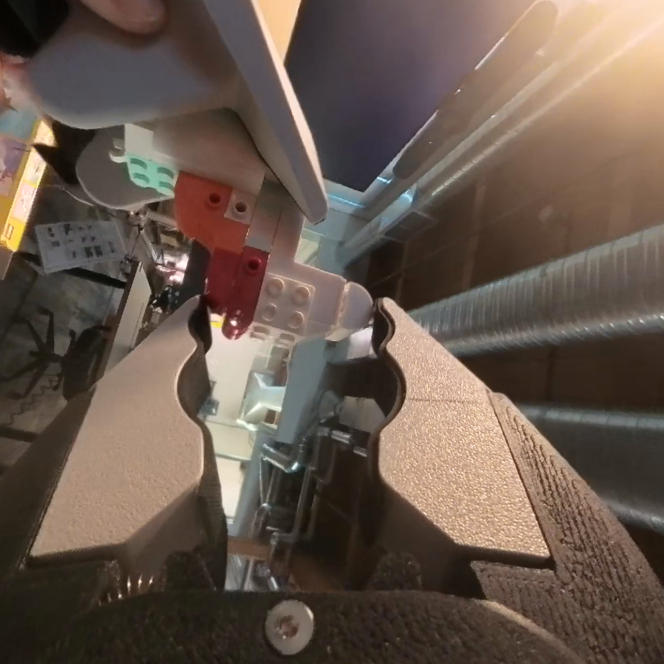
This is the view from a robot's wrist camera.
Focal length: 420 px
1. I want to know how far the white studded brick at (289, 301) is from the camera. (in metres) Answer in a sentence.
The camera is 0.12 metres from the white studded brick at (289, 301).
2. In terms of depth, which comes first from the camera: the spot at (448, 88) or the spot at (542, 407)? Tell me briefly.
The spot at (448, 88), by the look of it.
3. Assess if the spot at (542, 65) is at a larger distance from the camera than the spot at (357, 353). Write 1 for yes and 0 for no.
0
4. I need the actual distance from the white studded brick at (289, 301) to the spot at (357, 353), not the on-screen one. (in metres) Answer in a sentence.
They're about 4.28 metres apart.
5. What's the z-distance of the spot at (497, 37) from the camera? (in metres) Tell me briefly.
Roughly 1.50 metres from the viewpoint.
